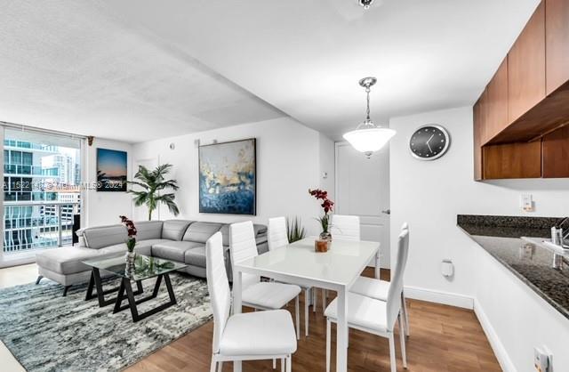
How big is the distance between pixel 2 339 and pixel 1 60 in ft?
8.24

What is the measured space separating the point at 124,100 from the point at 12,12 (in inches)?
65.5

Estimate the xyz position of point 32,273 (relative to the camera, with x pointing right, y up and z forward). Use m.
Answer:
(-4.10, -1.42, 4.12)

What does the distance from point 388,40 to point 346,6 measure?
44 centimetres

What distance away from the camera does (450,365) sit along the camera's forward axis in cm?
190

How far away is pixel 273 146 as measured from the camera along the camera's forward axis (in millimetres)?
4375

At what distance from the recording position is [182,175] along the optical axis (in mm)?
5531

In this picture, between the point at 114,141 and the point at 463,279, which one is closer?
the point at 463,279

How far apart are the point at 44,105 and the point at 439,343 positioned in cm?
547

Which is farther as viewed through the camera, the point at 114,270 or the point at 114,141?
the point at 114,141

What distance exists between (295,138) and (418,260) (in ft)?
8.09

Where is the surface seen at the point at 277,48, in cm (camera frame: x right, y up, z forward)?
(-4, 90, 166)

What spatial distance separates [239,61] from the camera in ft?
5.93

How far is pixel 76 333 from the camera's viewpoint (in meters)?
2.34

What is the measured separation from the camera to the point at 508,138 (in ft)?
7.09

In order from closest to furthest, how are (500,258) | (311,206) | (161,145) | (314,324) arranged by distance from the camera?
(500,258)
(314,324)
(311,206)
(161,145)

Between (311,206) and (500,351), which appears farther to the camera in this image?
(311,206)

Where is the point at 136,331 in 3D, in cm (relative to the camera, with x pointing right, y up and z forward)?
(-138, -135, 236)

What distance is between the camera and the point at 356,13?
4.41ft

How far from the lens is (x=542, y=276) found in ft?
4.10

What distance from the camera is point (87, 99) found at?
3330mm

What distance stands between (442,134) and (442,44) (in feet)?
5.08

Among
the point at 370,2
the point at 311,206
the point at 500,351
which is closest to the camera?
the point at 370,2
